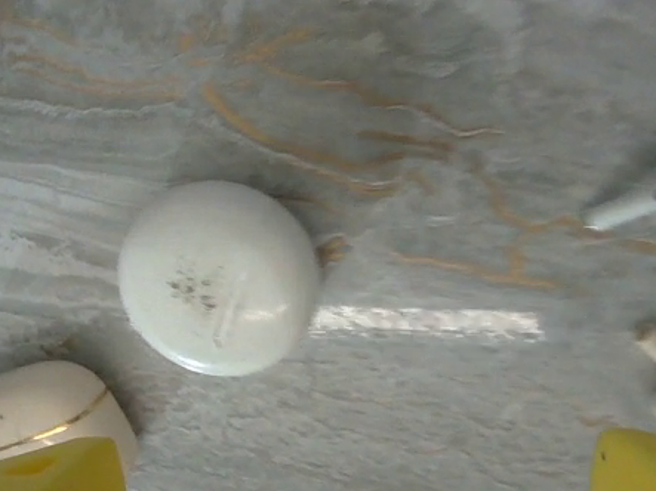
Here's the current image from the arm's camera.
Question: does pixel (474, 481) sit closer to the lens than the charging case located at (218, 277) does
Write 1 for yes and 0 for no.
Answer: 0

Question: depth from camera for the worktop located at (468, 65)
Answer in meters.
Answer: About 0.129 m

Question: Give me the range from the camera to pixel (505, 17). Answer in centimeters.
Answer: About 12.4 cm

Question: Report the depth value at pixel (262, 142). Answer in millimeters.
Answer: About 142 mm

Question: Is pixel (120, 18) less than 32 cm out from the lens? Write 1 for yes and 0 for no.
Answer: 1

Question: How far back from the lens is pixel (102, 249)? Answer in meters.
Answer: About 0.160 m

